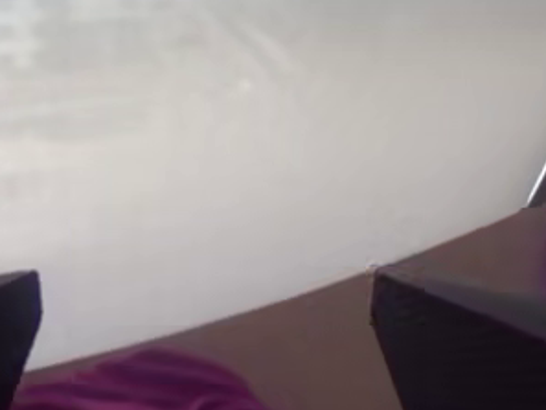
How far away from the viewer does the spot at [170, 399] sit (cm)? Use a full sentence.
The estimated depth of the spot at [170, 399] from the camera is 37.3 centimetres.

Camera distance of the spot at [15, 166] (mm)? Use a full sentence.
The spot at [15, 166] is at a depth of 512 millimetres.

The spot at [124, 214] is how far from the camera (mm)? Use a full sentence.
Relative to the camera, the spot at [124, 214] sits at a depth of 617 millimetres.

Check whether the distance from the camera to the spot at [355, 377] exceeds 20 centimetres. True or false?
true

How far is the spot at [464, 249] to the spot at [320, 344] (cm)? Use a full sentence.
The spot at [464, 249] and the spot at [320, 344] sit about 18.7 centimetres from each other.

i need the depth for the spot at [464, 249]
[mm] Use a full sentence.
Looking through the camera, the spot at [464, 249] is about 567 millimetres away.

